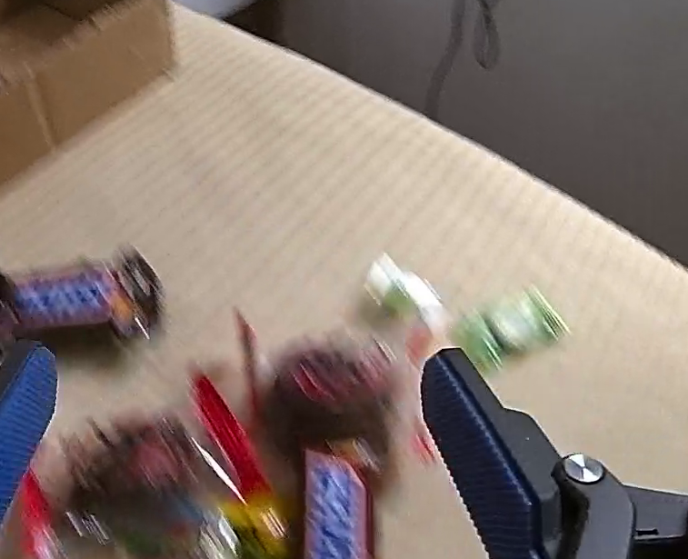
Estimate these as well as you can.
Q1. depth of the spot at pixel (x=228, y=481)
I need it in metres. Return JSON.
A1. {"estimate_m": 0.172}

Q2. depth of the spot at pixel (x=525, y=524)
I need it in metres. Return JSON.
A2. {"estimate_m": 0.074}

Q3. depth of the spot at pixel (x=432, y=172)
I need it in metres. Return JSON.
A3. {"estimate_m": 0.286}

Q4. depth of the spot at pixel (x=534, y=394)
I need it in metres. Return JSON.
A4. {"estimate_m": 0.224}

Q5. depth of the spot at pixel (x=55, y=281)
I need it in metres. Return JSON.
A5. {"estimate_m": 0.204}

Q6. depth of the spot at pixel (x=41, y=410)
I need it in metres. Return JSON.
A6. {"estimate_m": 0.098}

